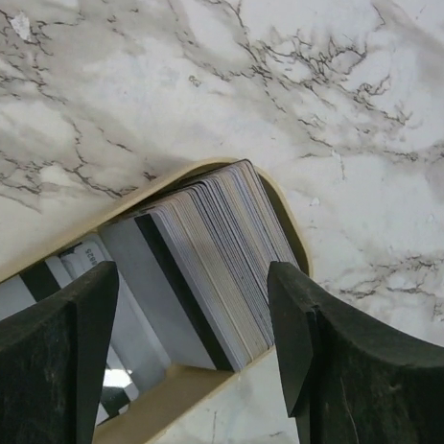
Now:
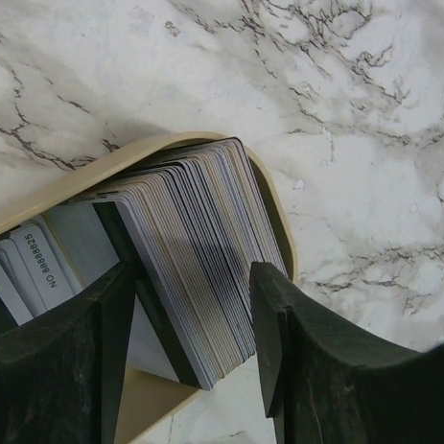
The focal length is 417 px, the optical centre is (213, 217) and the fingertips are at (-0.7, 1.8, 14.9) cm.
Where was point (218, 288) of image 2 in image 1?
[243, 286]
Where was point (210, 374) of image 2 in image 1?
[240, 358]
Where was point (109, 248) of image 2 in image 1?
[150, 256]
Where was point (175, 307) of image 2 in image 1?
[207, 304]
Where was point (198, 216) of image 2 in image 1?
[221, 225]
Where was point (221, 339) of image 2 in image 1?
[247, 329]
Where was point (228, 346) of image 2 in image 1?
[254, 335]
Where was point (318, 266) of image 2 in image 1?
[341, 274]
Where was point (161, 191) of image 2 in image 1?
[189, 205]
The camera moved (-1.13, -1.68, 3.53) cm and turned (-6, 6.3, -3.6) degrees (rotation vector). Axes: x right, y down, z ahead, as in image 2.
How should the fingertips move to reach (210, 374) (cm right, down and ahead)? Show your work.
Same point in image 1: (240, 358)
Lens distortion: small
Without the rotation = (240, 358) rotated by (6, -6.3, 3.6) degrees = (187, 311)
Disparity in y = 311 − 374 = -63 px
Pixels from centre = 311 − 217 = 94 px
Depth = (focal length × move down − pixels from centre × move ahead) ÷ disparity = (417 × (-1.68) − 94 × 3.53) ÷ (-63) = (-700.56 − 331.82) ÷ (-63) = -1032.38 ÷ (-63) = 16.4 cm
Right of the camera = (x − centre x) × depth ÷ focal length = (210 − 213) × 16.4 ÷ 417 = -0.1 cm
Down from the camera = (y − centre y) × depth ÷ focal length = (374 − 217) × 16.4 ÷ 417 = 6.2 cm
From the fingertips = (right, down, depth) − fingertips = (-0.1, 6.2, 16.4) − (-0.7, 1.8, 14.9) = (0.6, 4.4, 1.5) cm
Between the fingers? no
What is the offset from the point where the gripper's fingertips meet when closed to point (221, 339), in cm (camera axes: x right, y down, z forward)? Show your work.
Same point in image 1: (247, 329)
Lens distortion: small
Without the rotation = (247, 329) rotated by (6, -6.3, 3.6) degrees = (195, 284)
Disparity in y = 284 − 339 = -55 px
Pixels from centre = 284 − 217 = 67 px
Depth = (focal length × move down − pixels from centre × move ahead) ÷ disparity = (417 × (-1.68) − 67 × 3.53) ÷ (-55) = (-700.56 − 236.51) ÷ (-55) = -937.07 ÷ (-55) = 17.0 cm
Right of the camera = (x − centre x) × depth ÷ focal length = (221 − 213) × 17.0 ÷ 417 = 0.3 cm
Down from the camera = (y − centre y) × depth ÷ focal length = (339 − 217) × 17.0 ÷ 417 = 5.0 cm
From the fingertips = (right, down, depth) − fingertips = (0.3, 5.0, 17.0) − (-0.7, 1.8, 14.9) = (1.0, 3.2, 2.1) cm
Between the fingers? no
